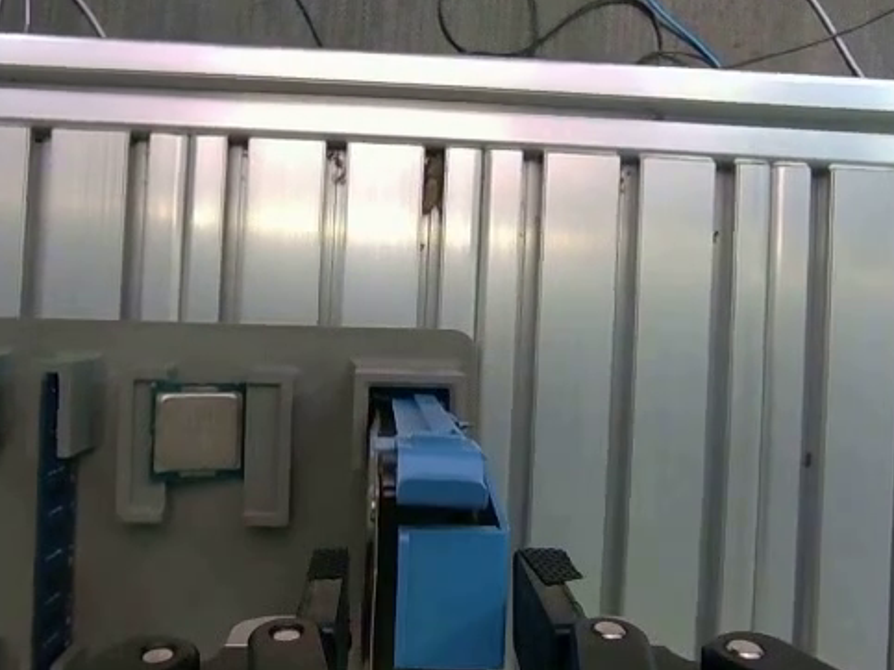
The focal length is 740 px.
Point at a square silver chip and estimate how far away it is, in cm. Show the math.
Location: (197, 421)
Edges: (154, 432), (241, 432)
Size in the image = 241 - 154 = 87 px
Actual size ~ 3.2 cm
Distance from the camera = focal length * actual size / size in the image = 740 * 3.2 / 87 = 27.2 cm
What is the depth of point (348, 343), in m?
0.29
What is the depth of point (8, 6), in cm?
114.4
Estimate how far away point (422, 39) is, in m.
1.15
